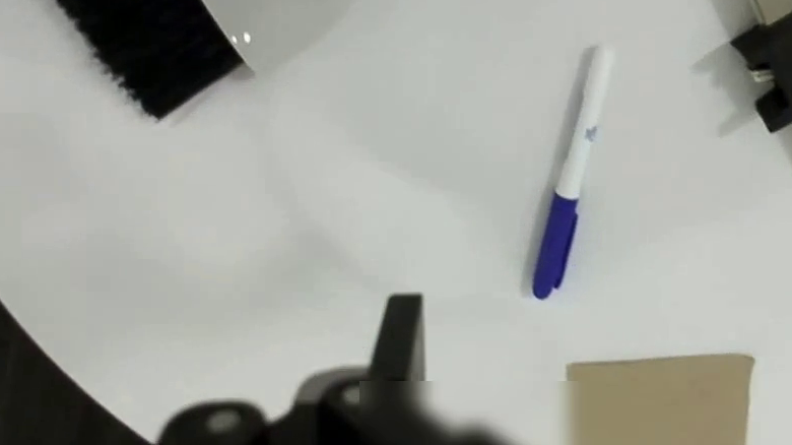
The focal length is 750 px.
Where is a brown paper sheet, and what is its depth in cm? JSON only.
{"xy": [659, 408], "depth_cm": 45.3}
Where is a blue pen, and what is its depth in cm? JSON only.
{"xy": [559, 231], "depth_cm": 38.2}
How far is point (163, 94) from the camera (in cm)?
34.2
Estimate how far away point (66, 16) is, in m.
0.325
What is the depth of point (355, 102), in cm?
35.4
